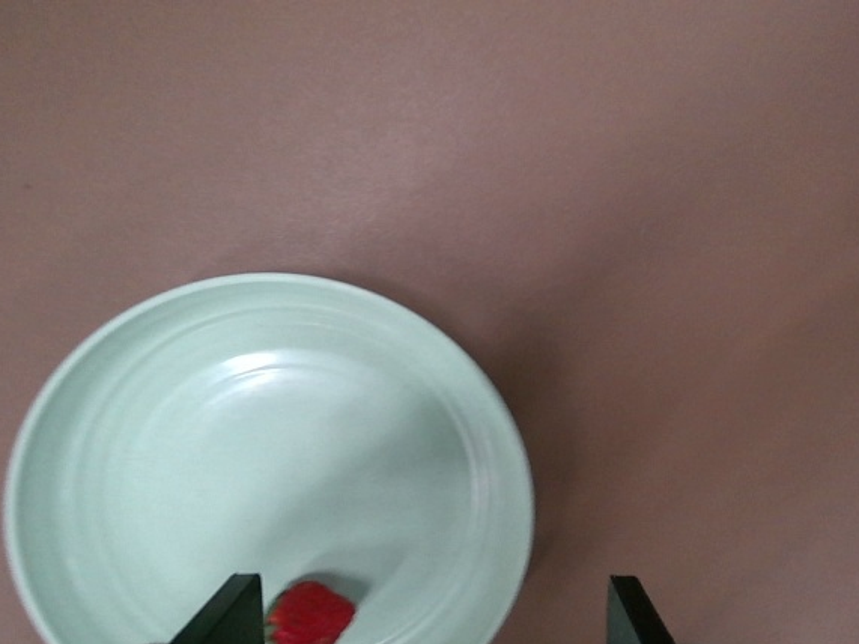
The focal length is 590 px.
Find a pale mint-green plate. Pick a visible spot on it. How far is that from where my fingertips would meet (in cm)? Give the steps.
Where the fingertips would meet: pixel (437, 588), depth ≈ 16.4 cm
Pale mint-green plate: pixel (258, 435), depth ≈ 24.0 cm
Ahead = object depth − fingertip depth = 24.0 − 16.4 = 7.6 cm
Right of the fingertips ≈ -7.9 cm
Down from the fingertips ≈ -3.4 cm
Total distance = √(ahead² + right² + down²) = √(7.6² + (-7.9)² + (-3.4)²) = 11.5 cm
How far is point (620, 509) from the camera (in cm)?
26.9
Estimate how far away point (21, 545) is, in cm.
21.8
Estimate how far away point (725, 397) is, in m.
0.27
